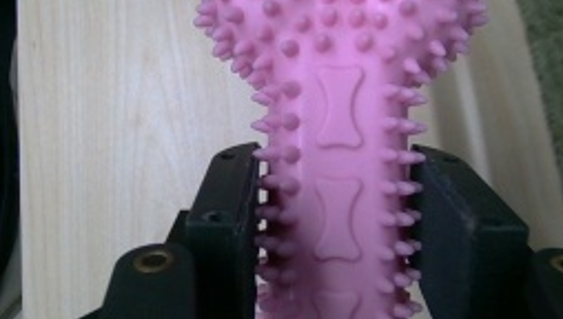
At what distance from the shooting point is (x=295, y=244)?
7.5cm

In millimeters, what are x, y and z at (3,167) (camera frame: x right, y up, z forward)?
(-180, -5, 312)

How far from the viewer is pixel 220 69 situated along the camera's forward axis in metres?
0.225

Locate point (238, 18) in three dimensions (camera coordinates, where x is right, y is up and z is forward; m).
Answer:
(-0.007, 0.022, 0.074)

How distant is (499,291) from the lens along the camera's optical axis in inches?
2.58

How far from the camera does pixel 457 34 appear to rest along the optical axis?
7.3cm

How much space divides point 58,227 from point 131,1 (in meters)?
0.115

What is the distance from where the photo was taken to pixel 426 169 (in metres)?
0.080

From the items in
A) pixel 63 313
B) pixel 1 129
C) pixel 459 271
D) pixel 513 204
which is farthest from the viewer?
pixel 1 129

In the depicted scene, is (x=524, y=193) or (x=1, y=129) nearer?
(x=524, y=193)

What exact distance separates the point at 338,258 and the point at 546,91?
16.1 centimetres

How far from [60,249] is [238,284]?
7.20 inches

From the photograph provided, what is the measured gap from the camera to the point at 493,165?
0.197 m

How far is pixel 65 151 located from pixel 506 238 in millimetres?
214

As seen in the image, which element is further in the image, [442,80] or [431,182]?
[442,80]

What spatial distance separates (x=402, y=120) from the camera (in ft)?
0.238

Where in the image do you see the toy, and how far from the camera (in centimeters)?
[340,140], 7.1 centimeters

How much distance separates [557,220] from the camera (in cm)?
18.9
